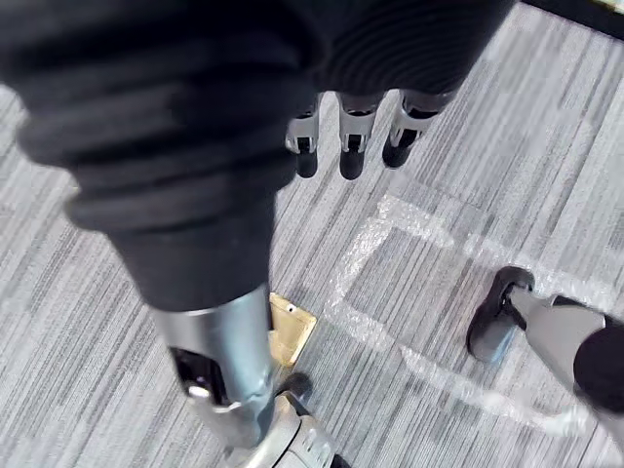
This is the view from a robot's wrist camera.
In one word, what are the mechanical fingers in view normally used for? Grasping
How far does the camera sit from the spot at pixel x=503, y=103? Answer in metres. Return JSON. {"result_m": 0.59}
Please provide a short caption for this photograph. Robotic hand above a grey streaked floor
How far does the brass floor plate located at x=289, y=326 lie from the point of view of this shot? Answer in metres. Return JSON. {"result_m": 0.57}
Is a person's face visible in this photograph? No, no person's face is visible in the photograph.
